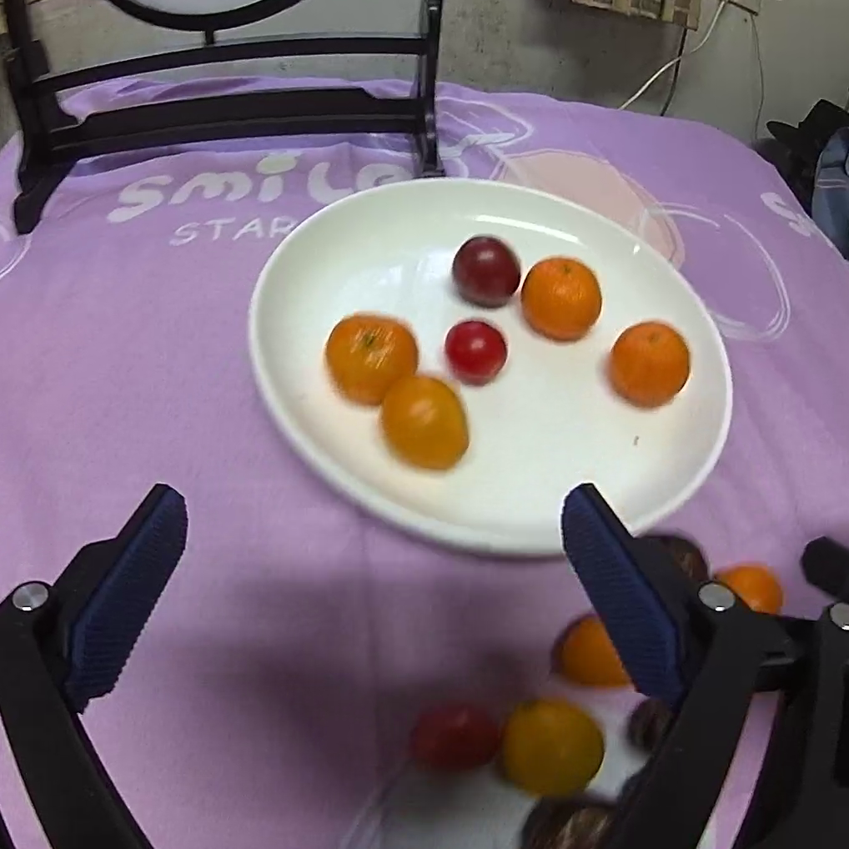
I need the red tomato near [475, 352] at the white plate near [672, 464]. Do I move it left or right in the picture?
Answer:
right
Quick one: the dark plum wider than 2 centimeters? Write 1 for yes and 0 for no.
Answer:
1
Which side is the white plate near [672, 464] on compared to the dark plum in the image, right or left?
Answer:
right
